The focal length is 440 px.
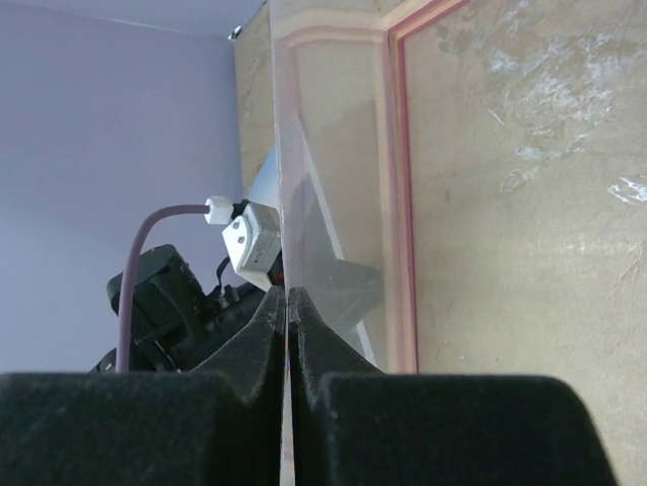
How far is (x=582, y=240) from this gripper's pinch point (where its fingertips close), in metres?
0.226

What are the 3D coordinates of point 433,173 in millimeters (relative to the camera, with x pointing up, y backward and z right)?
(61, -394, 95)

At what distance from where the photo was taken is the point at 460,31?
36.0 centimetres

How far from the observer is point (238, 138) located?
83.6 cm

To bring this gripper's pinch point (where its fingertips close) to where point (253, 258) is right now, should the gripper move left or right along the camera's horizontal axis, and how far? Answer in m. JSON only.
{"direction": "left", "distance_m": 0.042}

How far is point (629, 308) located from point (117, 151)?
72.8cm

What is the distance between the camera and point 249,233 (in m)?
0.330

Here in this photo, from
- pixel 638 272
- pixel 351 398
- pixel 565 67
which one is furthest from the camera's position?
pixel 565 67

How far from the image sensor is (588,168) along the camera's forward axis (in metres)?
0.283

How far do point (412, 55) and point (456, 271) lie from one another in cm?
19.9

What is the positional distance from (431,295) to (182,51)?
0.657m

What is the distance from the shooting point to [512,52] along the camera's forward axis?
0.323 m

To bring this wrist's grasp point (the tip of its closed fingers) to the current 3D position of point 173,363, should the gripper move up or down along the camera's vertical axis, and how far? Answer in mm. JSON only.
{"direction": "down", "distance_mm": 89}

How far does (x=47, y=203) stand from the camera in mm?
671

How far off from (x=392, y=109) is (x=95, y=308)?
0.574m

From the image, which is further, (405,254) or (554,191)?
(405,254)

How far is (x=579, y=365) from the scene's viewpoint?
11.60 inches

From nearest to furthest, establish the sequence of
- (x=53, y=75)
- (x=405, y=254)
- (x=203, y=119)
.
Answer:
(x=405, y=254), (x=53, y=75), (x=203, y=119)

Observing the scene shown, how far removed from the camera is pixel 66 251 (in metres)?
0.682

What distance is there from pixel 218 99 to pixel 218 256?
296mm

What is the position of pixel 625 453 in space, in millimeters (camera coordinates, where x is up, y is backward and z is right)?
(-127, -275, 182)

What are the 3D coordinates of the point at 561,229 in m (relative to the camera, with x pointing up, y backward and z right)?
(0.009, -0.300, 0.156)

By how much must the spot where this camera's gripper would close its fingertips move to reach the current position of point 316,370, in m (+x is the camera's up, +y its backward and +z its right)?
(-0.005, 0.070, 0.011)

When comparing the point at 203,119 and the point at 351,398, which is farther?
the point at 203,119

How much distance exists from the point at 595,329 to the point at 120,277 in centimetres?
34.5

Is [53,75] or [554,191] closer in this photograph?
[554,191]

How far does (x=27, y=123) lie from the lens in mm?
660
